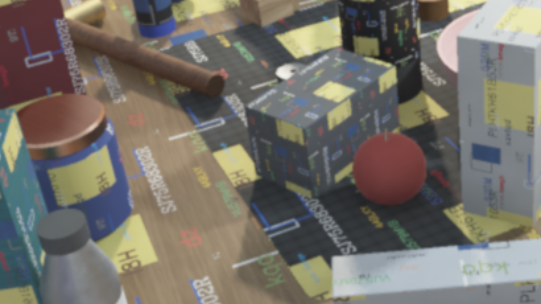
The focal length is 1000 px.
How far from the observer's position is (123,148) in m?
0.965

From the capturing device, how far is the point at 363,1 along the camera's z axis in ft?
2.969

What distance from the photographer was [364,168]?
2.642 ft

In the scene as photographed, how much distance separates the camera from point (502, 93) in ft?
2.388

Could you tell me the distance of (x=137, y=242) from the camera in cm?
83.8

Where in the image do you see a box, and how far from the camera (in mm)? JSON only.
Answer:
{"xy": [516, 101], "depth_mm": 725}

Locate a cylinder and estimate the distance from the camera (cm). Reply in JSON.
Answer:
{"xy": [433, 3], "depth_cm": 108.7}

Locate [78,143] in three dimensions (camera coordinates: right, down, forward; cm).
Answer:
(-15.0, -0.7, 79.6)

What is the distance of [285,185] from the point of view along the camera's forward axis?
2.856ft

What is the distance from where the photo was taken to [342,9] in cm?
92.9

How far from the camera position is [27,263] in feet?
2.080
